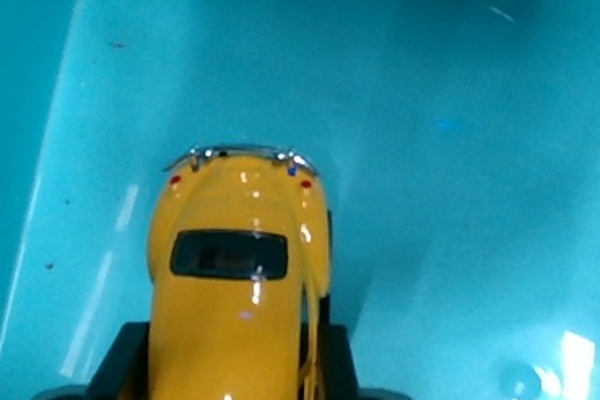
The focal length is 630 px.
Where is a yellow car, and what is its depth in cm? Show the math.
Location: (236, 342)
Endpoints: (148, 333), (324, 335)
Apparent span = √((324 - 148)² + (335 - 333)²) = 176 px
Physical span ≈ 4.0 cm
Distance from the camera = focal length · physical span / apparent span = 630 · 4.0 / 176 = 14.3 cm
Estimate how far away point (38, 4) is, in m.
0.176
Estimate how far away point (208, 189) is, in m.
0.150
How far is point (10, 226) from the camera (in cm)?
19.5
